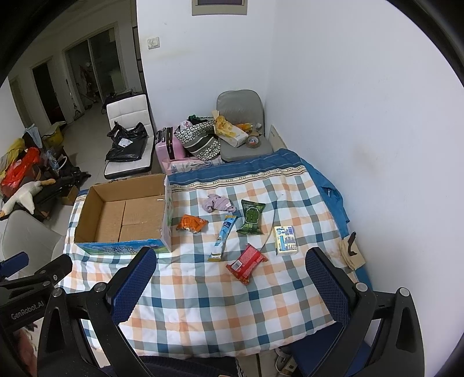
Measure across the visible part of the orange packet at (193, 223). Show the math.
Physical size ≈ 8.3 cm
Edges: (179, 221), (204, 226)
Apparent size = √((204 − 179)² + (226 − 221)²) = 25 px
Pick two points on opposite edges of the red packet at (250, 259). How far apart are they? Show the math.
Physical size ≈ 10.6 cm
Edges: (235, 277), (259, 250)
Apparent size = √((259 − 235)² + (277 − 250)²) = 36 px
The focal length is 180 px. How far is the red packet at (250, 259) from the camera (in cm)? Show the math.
Depth = focal length × physical size / apparent size = 180 × 10.6 / 36 = 53.0 cm
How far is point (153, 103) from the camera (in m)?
1.24
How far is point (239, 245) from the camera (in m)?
0.54
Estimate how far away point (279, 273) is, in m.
0.50
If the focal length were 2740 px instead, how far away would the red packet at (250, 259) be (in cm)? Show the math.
Depth = focal length × physical size / apparent size = 2740 × 10.6 / 36 = 806.8 cm
